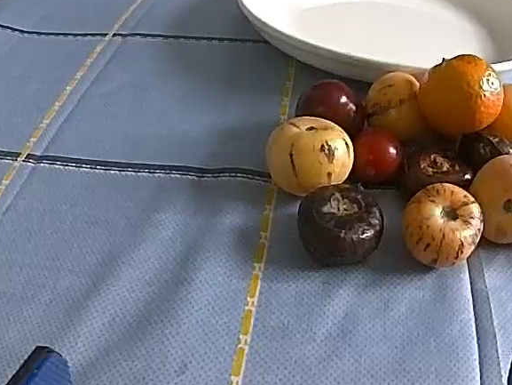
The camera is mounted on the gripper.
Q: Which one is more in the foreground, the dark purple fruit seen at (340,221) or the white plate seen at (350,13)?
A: That's the dark purple fruit.
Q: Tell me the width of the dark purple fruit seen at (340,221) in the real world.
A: That'd be about 0.041 m.
